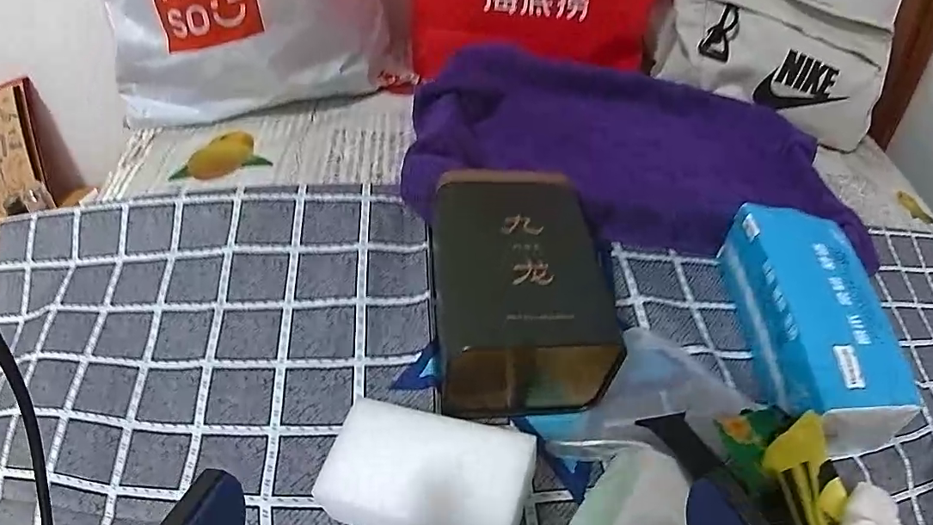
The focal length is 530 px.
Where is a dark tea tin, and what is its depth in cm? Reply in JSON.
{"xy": [522, 291], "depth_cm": 23.6}
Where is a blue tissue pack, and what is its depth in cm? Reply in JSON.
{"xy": [819, 312], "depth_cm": 25.2}
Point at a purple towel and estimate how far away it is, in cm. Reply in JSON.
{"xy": [612, 149], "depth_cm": 42.1}
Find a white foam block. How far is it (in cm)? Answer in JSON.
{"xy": [425, 484], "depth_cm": 19.9}
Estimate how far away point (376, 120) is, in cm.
42.9
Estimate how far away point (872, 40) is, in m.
0.429
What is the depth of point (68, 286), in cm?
28.8
